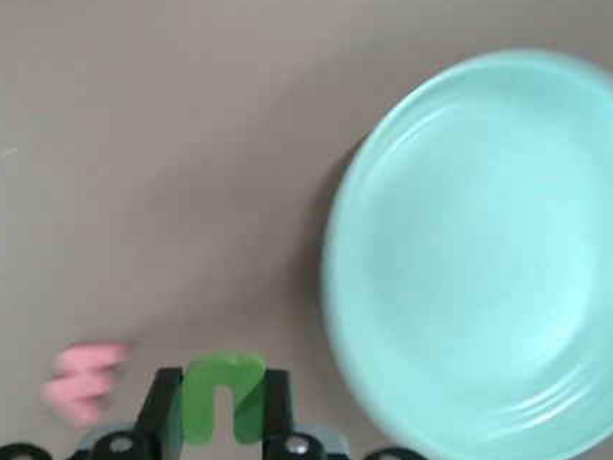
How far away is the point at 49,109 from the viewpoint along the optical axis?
0.755 ft

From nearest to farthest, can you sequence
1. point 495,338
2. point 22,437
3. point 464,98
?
point 22,437 < point 464,98 < point 495,338

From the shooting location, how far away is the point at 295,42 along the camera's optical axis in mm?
259

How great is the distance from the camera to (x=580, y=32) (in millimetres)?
302

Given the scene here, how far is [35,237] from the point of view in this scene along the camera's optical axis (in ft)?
0.761

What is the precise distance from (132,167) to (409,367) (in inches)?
6.42

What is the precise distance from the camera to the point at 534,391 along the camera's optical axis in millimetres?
301

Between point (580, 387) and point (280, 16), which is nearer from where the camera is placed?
point (280, 16)

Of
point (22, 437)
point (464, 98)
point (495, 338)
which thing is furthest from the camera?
point (495, 338)

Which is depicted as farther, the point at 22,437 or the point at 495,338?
the point at 495,338

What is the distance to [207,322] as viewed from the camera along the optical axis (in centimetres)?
25.5

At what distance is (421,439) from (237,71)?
0.190 m

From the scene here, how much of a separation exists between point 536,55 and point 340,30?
10.8 cm

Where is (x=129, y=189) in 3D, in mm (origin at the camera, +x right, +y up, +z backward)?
(-79, 18, -242)

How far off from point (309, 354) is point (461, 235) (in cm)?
9.6

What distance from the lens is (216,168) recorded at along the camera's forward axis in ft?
0.827

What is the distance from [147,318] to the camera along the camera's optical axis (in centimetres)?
24.8

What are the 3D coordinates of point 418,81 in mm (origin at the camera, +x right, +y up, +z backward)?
(55, 74, -278)

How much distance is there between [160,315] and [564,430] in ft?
0.695

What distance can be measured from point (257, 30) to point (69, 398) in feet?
0.606

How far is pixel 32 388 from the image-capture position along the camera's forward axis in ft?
0.773

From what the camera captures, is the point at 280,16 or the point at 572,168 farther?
the point at 572,168

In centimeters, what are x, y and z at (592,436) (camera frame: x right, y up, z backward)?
(14.2, -10.3, -29.4)
